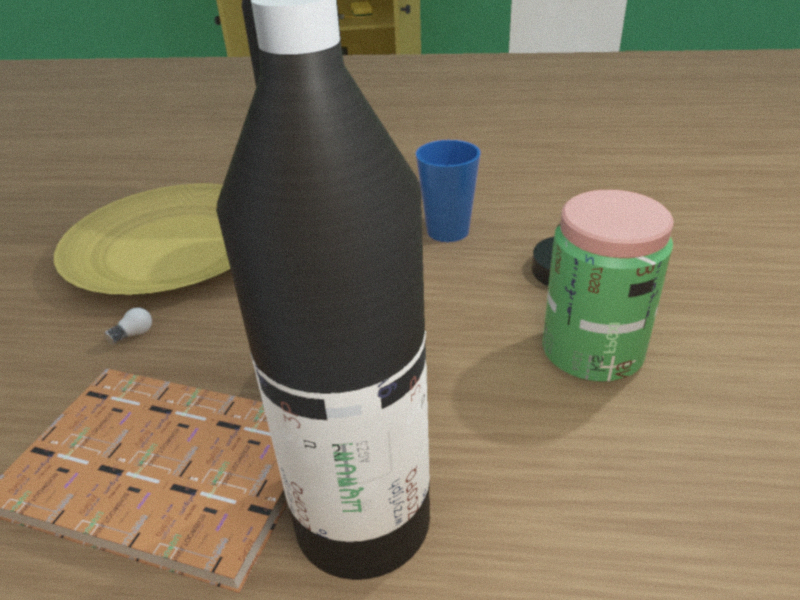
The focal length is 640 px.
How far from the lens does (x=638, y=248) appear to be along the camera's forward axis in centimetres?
42.7

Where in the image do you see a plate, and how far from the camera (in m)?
(146, 242), 0.700 m

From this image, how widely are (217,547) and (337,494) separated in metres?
0.105

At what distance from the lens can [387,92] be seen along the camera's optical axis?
3.507 ft

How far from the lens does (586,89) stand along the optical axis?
103.7 centimetres

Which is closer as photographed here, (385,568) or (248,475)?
(385,568)

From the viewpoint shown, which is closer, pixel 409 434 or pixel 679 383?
pixel 409 434

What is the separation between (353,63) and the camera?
1208 mm

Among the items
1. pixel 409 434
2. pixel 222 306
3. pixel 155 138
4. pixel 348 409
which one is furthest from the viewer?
pixel 155 138

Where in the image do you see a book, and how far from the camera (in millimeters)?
(154, 478), 427 millimeters

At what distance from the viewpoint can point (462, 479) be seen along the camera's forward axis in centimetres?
43.4

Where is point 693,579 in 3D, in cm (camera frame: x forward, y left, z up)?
(37.1, -17.0, -16.2)

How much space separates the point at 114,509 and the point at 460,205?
414mm

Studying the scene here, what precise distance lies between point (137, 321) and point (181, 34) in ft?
7.851

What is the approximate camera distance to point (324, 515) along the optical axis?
0.345m

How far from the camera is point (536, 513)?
0.411 metres

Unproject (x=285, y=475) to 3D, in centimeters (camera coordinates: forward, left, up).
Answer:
(34.8, 6.2, -9.5)

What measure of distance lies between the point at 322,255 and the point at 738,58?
116.1 centimetres

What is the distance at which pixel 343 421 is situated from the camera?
29.8 centimetres
